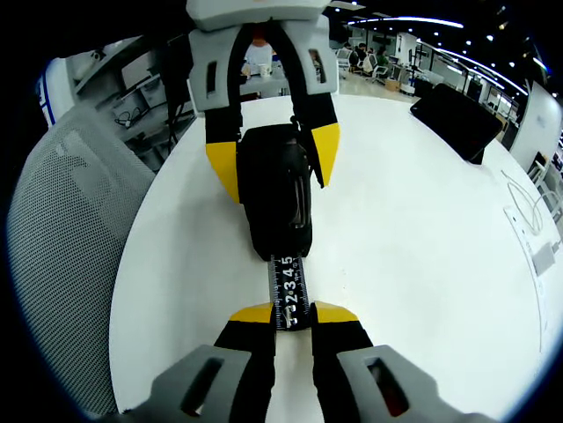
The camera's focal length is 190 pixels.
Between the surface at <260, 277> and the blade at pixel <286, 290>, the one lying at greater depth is the surface at <260, 277>.
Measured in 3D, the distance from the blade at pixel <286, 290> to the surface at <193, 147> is 11.5 in.
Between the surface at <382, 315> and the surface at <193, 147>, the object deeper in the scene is the surface at <193, 147>.
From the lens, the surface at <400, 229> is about 6.3 in away.
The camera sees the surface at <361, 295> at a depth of 5.0 in.
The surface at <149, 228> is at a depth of 7.0 in.
